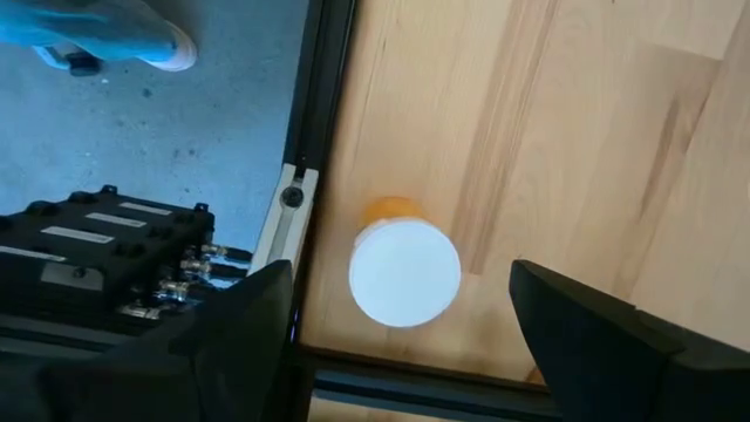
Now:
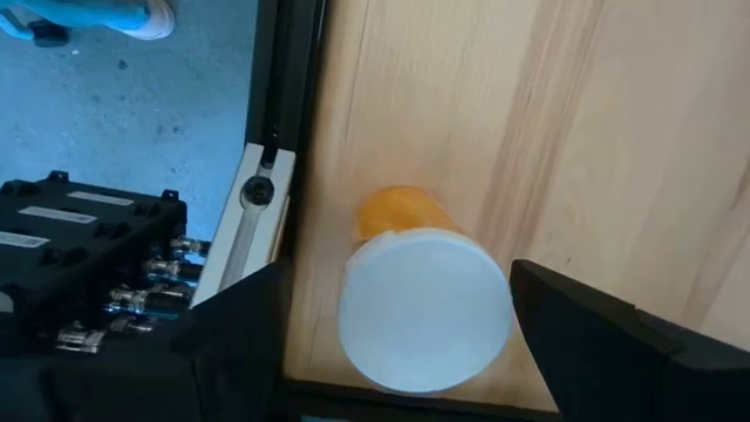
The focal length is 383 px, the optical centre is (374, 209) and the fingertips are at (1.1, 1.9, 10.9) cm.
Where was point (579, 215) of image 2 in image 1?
[527, 218]
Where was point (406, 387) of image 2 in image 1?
[396, 324]
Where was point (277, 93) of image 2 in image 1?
[308, 128]
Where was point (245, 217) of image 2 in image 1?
[283, 215]
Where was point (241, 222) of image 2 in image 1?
[281, 218]
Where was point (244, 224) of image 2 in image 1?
[282, 220]
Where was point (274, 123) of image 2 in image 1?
[303, 149]
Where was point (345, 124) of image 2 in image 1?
[355, 151]
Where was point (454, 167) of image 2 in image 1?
[431, 182]
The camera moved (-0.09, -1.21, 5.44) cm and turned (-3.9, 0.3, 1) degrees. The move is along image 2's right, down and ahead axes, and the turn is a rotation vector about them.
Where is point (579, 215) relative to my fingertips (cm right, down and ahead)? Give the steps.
Match in image 1: (527, 218)
Lens distortion: small
With the camera's turn undone = (527, 218) rotated by (3.9, -0.3, -1) degrees = (525, 189)
Parallax in x = 525 - 579 = -54 px
Pixels from centre = 525 - 374 = 151 px
Depth = (focal length * move right - pixels from centre * move ahead) / parallax = (383 * (-0.09) - 151 * 5.44) / (-54) = (-34.47 - 821.44) / (-54) = -855.91 / (-54) = 15.9 cm
Right of the camera = (x - centre x) * depth / focal length = (579 - 374) * 15.9 / 383 = 8.5 cm
Down from the camera = (y - centre y) * depth / focal length = (215 - 209) * 15.9 / 383 = 0.2 cm
Offset = (right, down, depth) - fingertips = (8.5, 0.2, 15.9) - (1.1, 1.9, 10.9) = (7.4, -1.7, 5.0) cm
If I closed now, would that point be between the fingertips? no
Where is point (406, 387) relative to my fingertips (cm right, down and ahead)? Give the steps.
Match in image 1: (396, 324)
Lens distortion: small
With the camera's turn undone = (396, 324) rotated by (3.9, -0.3, -1) degrees = (395, 296)
Parallax in y = 296 - 387 = -91 px
Pixels from centre = 296 - 209 = 87 px
Depth = (focal length * move down - pixels from centre * move ahead) / parallax = (383 * (-1.21) - 87 * 5.44) / (-91) = (-463.43 - 473.28) / (-91) = -936.71 / (-91) = 10.3 cm
Right of the camera = (x - centre x) * depth / focal length = (406 - 374) * 10.3 / 383 = 0.9 cm
Down from the camera = (y - centre y) * depth / focal length = (387 - 209) * 10.3 / 383 = 4.8 cm
Offset = (right, down, depth) - fingertips = (0.9, 4.8, 10.3) - (1.1, 1.9, 10.9) = (-0.2, 2.9, -0.6) cm
If I closed now, would that point be between the fingertips? no
